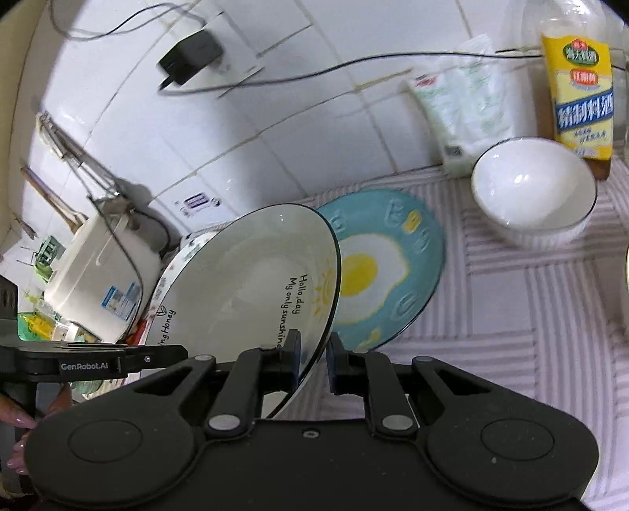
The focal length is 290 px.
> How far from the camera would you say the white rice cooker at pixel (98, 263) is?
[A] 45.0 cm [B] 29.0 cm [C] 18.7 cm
A
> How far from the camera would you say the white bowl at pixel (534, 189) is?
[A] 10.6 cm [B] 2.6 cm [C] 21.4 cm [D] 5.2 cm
C
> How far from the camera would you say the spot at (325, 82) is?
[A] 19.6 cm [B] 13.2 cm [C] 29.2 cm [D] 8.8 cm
C
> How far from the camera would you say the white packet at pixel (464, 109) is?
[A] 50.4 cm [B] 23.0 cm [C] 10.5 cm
B
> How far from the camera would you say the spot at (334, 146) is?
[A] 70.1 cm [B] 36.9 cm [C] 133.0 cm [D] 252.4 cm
B
